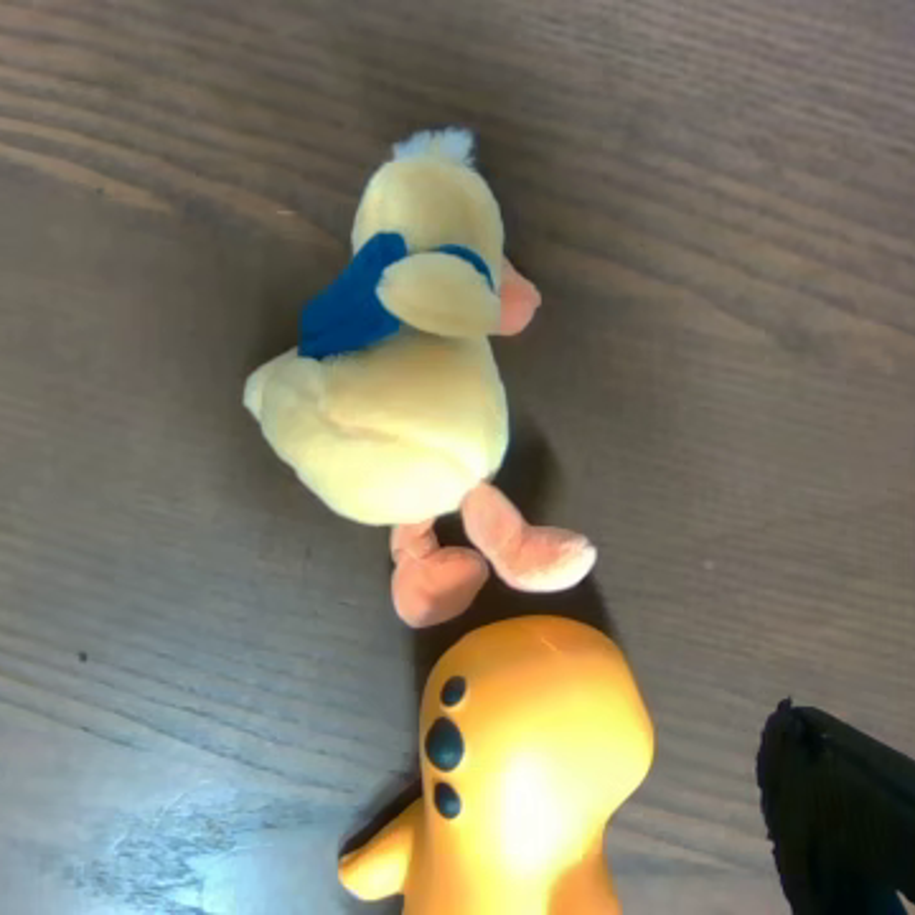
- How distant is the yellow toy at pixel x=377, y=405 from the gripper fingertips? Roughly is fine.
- 0.14 m.
